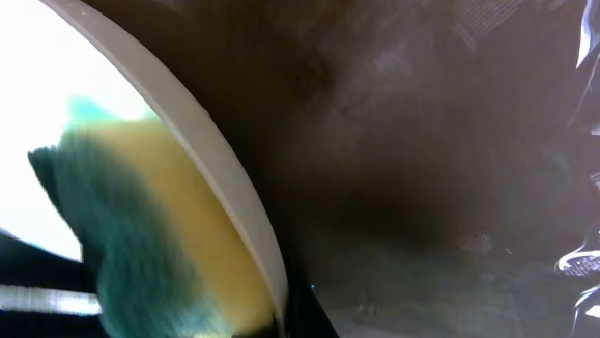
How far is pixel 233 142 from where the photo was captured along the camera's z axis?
0.084 m

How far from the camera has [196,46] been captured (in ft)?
0.254

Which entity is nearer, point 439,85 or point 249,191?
point 439,85

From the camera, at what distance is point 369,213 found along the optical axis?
0.076 meters

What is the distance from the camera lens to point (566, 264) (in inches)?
2.47

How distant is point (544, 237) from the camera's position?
6.2 cm

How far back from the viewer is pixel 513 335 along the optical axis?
7.2cm

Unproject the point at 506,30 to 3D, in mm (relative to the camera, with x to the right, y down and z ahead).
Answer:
(32, -21, 53)

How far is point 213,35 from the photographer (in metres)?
0.075

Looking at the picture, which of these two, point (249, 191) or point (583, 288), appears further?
point (249, 191)

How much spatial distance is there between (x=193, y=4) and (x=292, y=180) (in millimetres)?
46

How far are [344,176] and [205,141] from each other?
0.036 meters

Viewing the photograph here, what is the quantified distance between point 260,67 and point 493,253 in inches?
2.39

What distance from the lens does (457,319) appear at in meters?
0.077

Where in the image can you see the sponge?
(145, 234)

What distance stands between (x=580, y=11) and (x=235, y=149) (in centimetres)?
6.9

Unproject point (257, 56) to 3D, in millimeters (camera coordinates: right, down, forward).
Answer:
(-9, -24, 72)
